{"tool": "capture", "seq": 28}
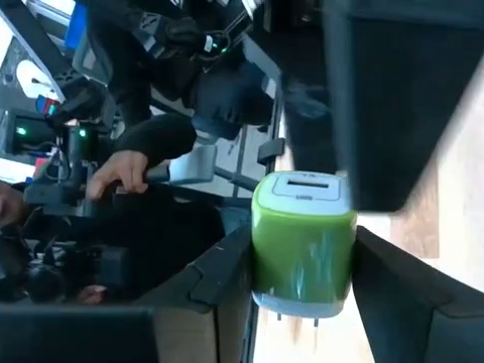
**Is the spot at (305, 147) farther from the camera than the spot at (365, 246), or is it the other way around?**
spot at (305, 147)

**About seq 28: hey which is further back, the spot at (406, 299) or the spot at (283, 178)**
spot at (283, 178)

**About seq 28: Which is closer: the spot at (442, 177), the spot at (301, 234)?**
spot at (301, 234)

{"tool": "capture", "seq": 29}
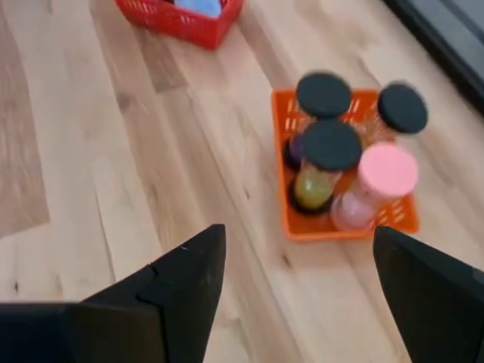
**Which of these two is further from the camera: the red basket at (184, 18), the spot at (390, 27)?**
spot at (390, 27)

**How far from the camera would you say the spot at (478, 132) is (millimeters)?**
369

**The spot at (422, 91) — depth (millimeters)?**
396

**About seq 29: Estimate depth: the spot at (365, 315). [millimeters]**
280

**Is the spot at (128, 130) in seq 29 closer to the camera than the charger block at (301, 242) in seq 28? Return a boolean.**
false

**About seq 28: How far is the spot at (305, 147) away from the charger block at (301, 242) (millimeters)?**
52

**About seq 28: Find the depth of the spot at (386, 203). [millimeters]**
65

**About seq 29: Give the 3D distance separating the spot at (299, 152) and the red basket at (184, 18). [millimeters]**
215

